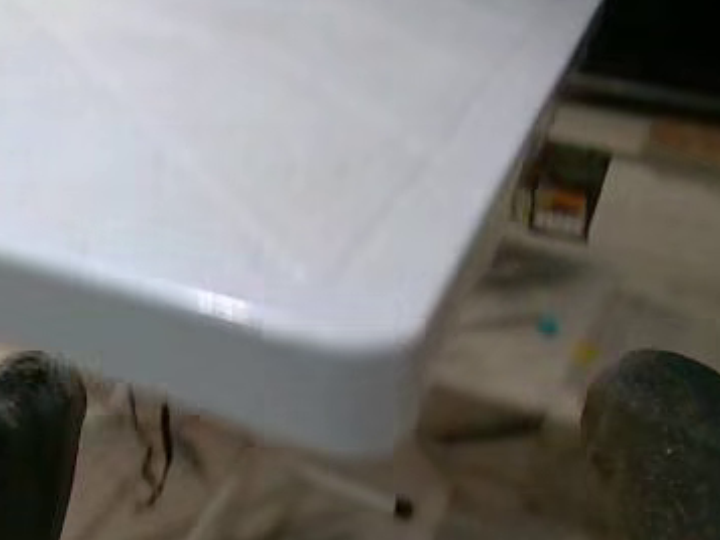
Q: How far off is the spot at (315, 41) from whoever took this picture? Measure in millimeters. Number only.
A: 543
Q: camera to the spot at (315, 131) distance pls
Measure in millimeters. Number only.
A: 392
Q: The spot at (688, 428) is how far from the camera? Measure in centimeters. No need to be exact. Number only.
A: 8
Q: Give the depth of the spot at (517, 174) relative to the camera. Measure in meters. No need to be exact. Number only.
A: 0.39
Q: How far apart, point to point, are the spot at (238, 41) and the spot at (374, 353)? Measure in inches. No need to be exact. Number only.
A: 14
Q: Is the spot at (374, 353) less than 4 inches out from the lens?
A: Nope
